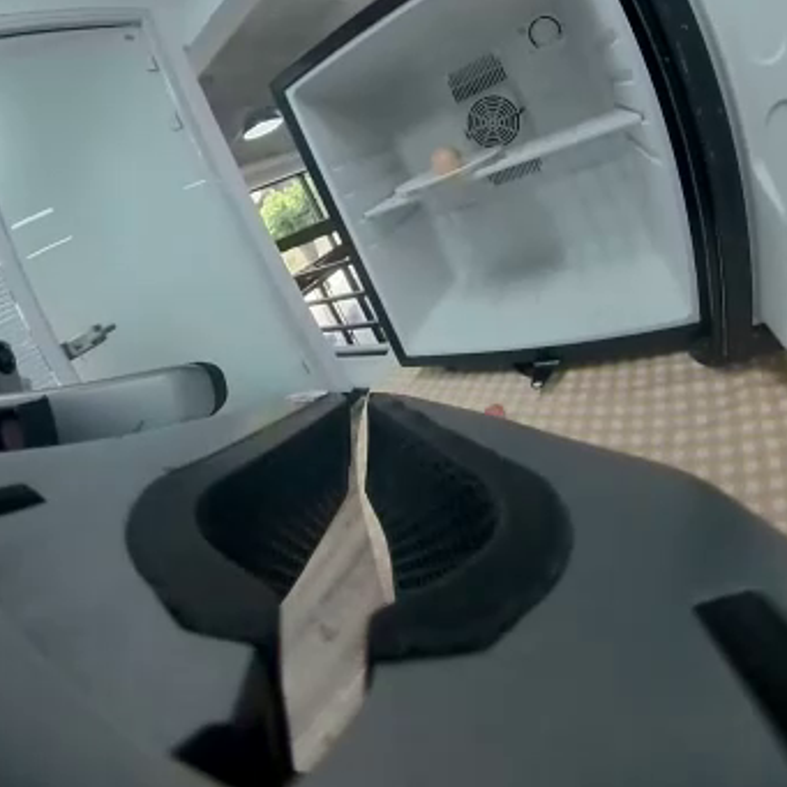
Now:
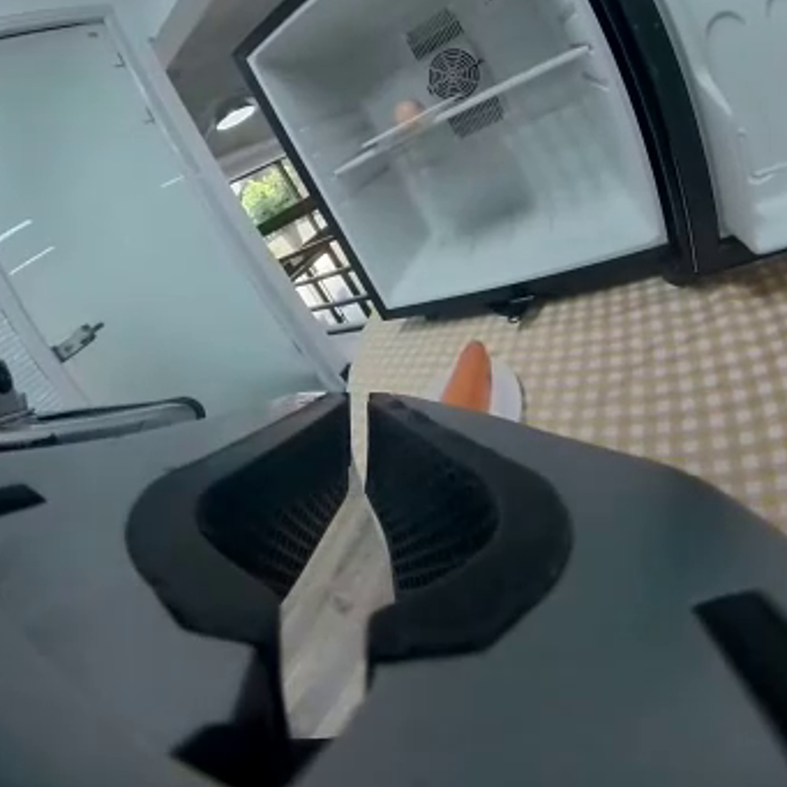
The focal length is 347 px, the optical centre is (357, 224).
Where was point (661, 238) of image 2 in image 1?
[693, 317]
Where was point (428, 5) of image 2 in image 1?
[473, 48]
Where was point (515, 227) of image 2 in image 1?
[543, 282]
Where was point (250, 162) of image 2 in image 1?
[273, 173]
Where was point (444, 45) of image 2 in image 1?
[486, 89]
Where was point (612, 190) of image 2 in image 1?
[646, 252]
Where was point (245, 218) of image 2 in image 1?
[265, 233]
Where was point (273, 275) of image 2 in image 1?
[289, 295]
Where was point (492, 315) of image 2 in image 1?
[514, 374]
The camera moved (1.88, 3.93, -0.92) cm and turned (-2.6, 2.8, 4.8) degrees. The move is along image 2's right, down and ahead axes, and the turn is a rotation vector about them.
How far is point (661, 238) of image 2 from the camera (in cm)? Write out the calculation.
In image 1: (693, 317)
Lens distortion: too large to triangulate
Estimated depth ≈ 30.5 cm
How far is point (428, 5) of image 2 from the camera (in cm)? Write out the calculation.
In image 1: (473, 48)
Lens distortion: too large to triangulate
Estimated depth ≈ 49.7 cm
